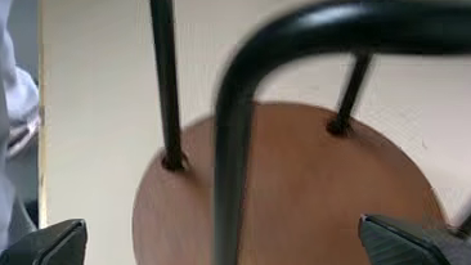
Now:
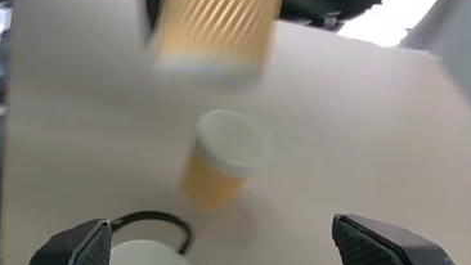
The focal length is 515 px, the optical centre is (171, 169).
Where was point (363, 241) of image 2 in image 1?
on the gripper
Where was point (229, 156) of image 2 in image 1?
out of view
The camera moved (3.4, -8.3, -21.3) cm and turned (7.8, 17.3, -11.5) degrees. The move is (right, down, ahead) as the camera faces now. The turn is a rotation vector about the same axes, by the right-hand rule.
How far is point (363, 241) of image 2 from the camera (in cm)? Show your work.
In image 1: it moves with the camera, so can't triangulate
Depth by eye ≈ 9.1 cm
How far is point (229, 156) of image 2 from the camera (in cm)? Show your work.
In image 1: out of view, so can't triangulate
Depth by eye ≈ 47.5 cm
